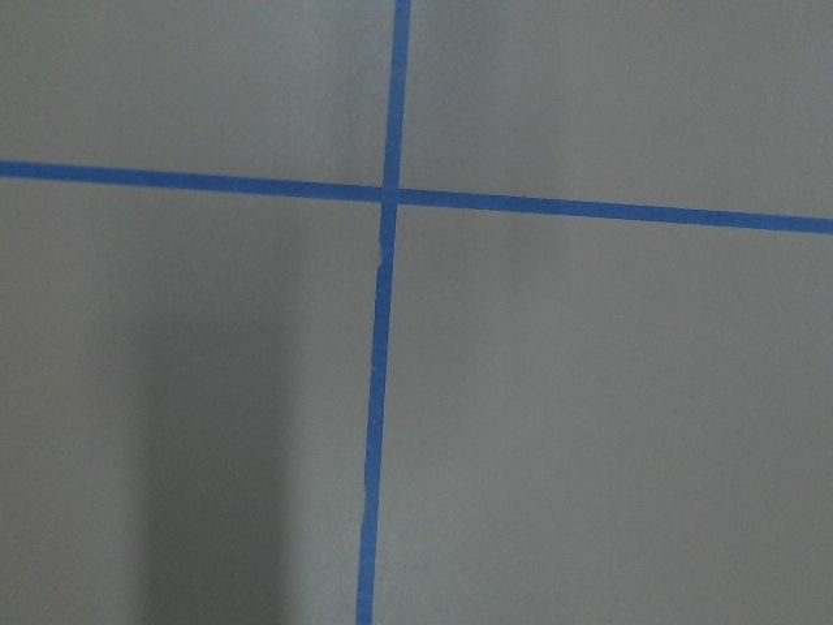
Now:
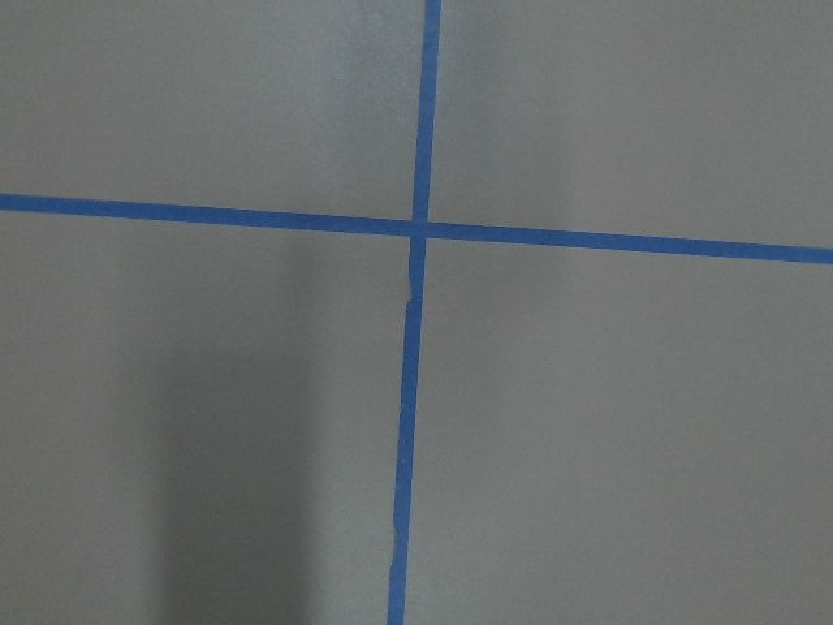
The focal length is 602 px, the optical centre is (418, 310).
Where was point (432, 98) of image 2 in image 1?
[404, 65]
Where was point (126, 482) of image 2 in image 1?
[104, 442]
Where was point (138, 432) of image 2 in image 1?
[115, 394]
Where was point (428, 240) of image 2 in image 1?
[400, 206]
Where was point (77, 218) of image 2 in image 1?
[51, 183]
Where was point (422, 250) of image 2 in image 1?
[393, 217]
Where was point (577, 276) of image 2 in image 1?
[545, 243]
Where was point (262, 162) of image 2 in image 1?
[234, 128]
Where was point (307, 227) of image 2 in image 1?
[279, 193]
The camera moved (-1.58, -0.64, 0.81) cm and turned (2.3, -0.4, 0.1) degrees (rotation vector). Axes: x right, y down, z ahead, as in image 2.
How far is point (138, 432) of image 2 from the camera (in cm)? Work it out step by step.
In image 1: (115, 394)
Lens distortion: small
With the camera's turn undone = (115, 394) rotated by (-2.3, 0.4, -0.1) degrees = (118, 419)
Shift in x = 118 - 138 = -20 px
Pixels from centre = 118 - 418 = -300 px
Depth = (focal length * move right - pixels from centre * move ahead) / shift = (602 * (-1.58) - (-300) * 0.81) / (-20) = (-951.16 - (-243)) / (-20) = -708.16 / (-20) = 35.4 cm
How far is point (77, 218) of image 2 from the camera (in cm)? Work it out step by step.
In image 1: (51, 183)
Lens distortion: small
With the camera's turn undone = (51, 183) rotated by (-2.3, 0.4, -0.1) degrees = (59, 209)
Shift in x = 59 - 77 = -18 px
Pixels from centre = 59 - 418 = -359 px
Depth = (focal length * move right - pixels from centre * move ahead) / shift = (602 * (-1.58) - (-359) * 0.81) / (-18) = (-951.16 - (-290.79)) / (-18) = -660.37 / (-18) = 36.7 cm
